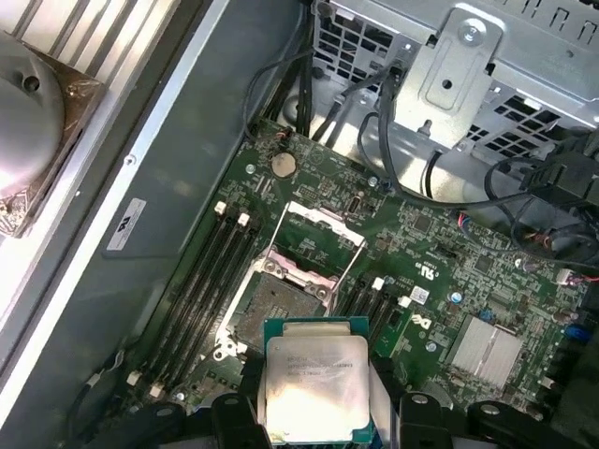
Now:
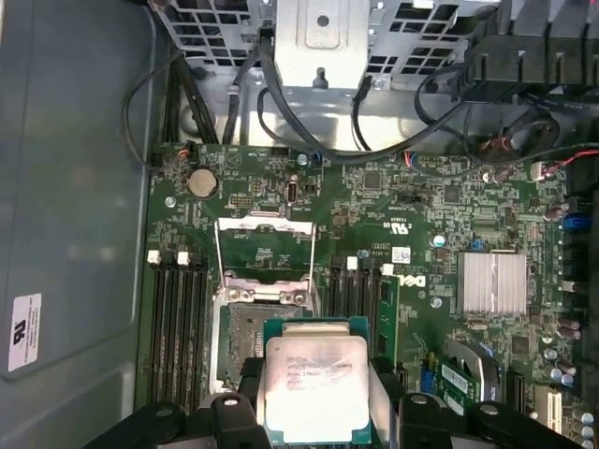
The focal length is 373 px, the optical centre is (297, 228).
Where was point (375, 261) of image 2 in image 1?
[396, 291]
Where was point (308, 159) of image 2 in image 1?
[377, 183]
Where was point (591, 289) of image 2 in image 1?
[566, 392]
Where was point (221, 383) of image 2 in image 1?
[228, 333]
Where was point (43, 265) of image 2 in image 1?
[157, 181]
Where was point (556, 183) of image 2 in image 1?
[575, 293]
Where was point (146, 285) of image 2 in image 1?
[202, 227]
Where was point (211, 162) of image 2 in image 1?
[297, 151]
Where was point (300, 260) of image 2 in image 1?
[335, 263]
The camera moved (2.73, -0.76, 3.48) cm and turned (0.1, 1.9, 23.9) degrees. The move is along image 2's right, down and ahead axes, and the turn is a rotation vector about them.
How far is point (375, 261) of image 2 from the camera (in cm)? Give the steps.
Same point in image 1: (396, 291)
Lens distortion: small
Corrected for the turn = (396, 291) rotated by (-0.1, -1.9, -23.9) degrees = (400, 248)
Shift in x = 400 - 375 = 25 px
Pixels from centre = 400 - 297 = 103 px
Depth = (focal length * move right - pixels from centre * move ahead) / shift = (373 * 2.73 - 103 * 3.48) / 25 = (1018.29 - 358.44) / 25 = 659.85 / 25 = 26.4 cm
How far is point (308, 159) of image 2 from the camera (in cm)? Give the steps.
Same point in image 1: (377, 183)
Lens distortion: small
Corrected for the turn = (377, 183) rotated by (-0.1, -1.9, -23.9) degrees = (340, 158)
Shift in x = 340 - 308 = 32 px
Pixels from centre = 340 - 297 = 43 px
Depth = (focal length * move right - pixels from centre * move ahead) / shift = (373 * 2.73 - 43 * 3.48) / 32 = (1018.29 - 149.64) / 32 = 868.65 / 32 = 27.1 cm
